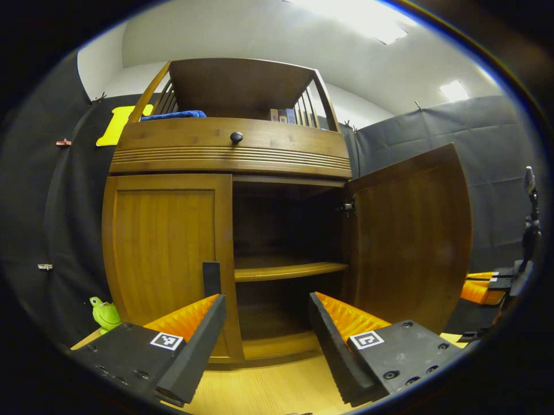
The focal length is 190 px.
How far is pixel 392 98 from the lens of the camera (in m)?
1.71

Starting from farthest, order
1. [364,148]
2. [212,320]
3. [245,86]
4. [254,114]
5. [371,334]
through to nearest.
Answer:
1. [364,148]
2. [254,114]
3. [245,86]
4. [212,320]
5. [371,334]

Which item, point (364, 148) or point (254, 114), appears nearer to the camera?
point (254, 114)

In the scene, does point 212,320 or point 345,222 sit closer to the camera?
point 212,320

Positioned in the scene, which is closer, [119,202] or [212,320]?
[212,320]

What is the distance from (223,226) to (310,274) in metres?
0.21

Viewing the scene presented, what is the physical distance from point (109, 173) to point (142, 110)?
9.37 inches

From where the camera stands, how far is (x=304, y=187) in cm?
43.5

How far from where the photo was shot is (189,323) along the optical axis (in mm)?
86

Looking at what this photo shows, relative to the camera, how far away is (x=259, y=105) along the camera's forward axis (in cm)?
76.5

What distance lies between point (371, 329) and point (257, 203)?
65.9 cm

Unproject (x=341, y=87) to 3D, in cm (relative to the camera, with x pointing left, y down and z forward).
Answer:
(-83.1, -168.8, 174.7)

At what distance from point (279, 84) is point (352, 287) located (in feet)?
2.83

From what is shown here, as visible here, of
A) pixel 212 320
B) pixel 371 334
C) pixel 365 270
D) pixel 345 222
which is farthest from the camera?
pixel 345 222

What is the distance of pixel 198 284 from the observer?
0.30m

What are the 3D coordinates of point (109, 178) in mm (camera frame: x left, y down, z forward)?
(348, -72, 263)

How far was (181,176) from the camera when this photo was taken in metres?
0.32

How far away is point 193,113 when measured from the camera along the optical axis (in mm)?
382

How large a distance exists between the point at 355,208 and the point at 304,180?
0.14m

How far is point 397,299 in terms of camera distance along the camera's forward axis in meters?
0.25

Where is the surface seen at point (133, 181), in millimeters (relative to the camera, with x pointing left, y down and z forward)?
(285, -61, 284)

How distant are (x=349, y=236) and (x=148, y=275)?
44.2cm

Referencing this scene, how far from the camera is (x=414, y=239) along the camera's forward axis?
24.2 cm
